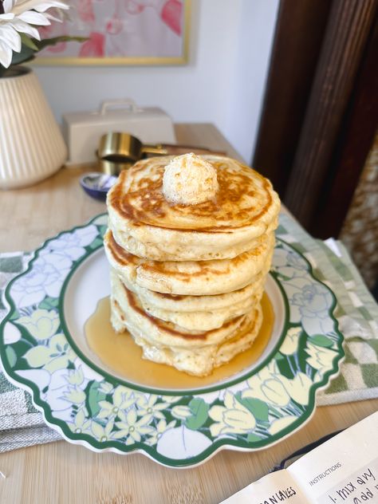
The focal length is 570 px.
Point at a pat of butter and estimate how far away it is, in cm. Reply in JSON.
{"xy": [189, 180], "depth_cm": 41.2}
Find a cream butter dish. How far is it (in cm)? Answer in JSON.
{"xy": [113, 121], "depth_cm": 75.5}
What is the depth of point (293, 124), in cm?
84.4
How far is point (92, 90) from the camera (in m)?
0.884
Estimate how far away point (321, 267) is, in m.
0.581
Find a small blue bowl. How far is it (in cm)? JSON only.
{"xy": [97, 184], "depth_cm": 69.8}
